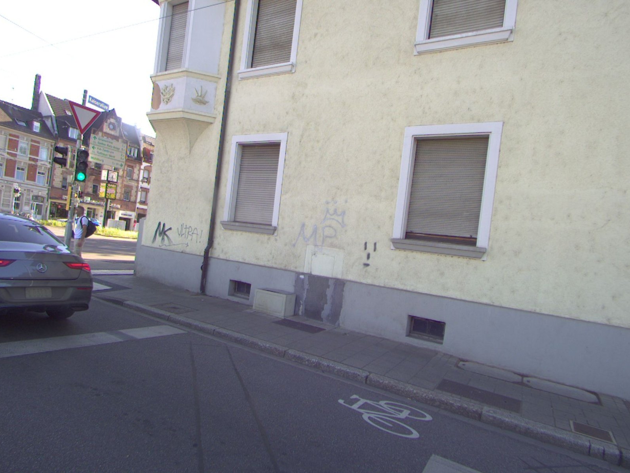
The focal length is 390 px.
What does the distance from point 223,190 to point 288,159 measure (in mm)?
1847

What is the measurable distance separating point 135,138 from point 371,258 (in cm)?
7052

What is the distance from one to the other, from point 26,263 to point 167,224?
18.3ft

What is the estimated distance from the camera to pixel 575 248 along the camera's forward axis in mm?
5651

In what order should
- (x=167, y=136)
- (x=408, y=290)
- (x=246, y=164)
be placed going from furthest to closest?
(x=167, y=136) → (x=246, y=164) → (x=408, y=290)

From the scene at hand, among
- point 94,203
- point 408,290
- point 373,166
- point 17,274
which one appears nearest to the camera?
point 17,274

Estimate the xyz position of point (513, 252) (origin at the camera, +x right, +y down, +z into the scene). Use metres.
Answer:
(2.99, 0.24, 5.99)

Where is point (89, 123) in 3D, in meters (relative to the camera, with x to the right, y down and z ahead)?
(-5.92, -2.84, 10.06)

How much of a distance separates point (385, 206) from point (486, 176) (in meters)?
1.67

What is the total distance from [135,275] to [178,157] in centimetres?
327

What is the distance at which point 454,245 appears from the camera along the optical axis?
649 cm

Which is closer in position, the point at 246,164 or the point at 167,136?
the point at 246,164

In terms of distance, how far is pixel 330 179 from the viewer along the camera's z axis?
7.59m

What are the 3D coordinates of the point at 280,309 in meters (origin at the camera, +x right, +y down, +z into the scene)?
(-0.65, 1.34, 7.35)

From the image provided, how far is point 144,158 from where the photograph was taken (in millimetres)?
66386

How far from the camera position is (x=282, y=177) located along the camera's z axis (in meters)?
8.14

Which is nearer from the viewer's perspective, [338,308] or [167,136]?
[338,308]

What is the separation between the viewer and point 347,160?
7.44 meters

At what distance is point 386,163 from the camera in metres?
7.07

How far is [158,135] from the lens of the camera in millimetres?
10216

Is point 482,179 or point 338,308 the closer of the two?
point 482,179

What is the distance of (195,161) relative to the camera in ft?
31.1

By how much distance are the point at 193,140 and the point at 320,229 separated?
4169 millimetres
